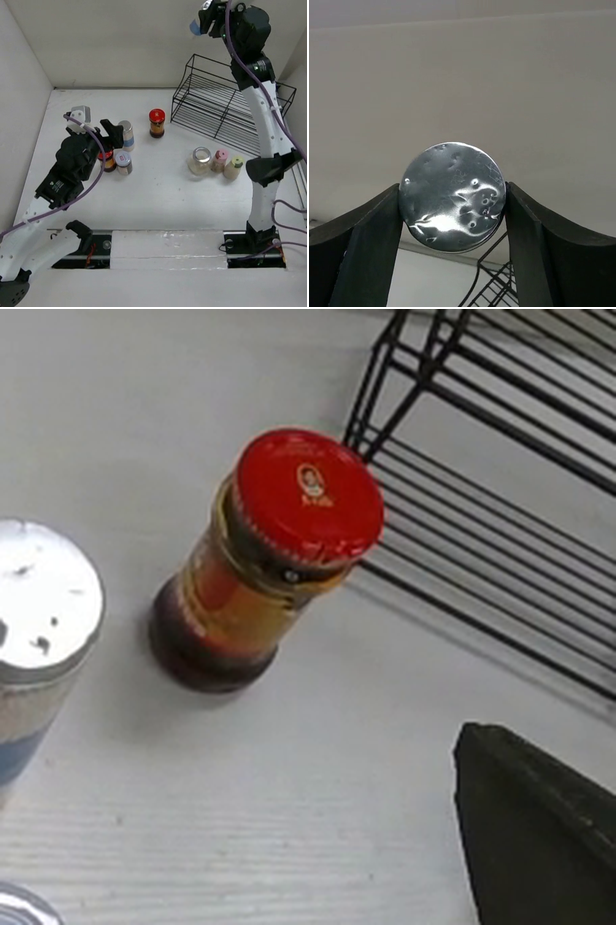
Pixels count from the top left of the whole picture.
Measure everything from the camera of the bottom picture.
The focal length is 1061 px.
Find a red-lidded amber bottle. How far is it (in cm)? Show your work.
Location: (265, 558)
Endpoints: (210, 520), (309, 603)
Span in pixels = sqrt((309 - 210)**2 + (603 - 520)**2) = 129 px
Actual span ~ 5.4 cm
Distance = focal length * actual span / span in pixels = 1061 * 5.4 / 129 = 44.4 cm
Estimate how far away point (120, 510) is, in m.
0.56
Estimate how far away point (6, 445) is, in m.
0.55
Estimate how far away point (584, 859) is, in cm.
10.1
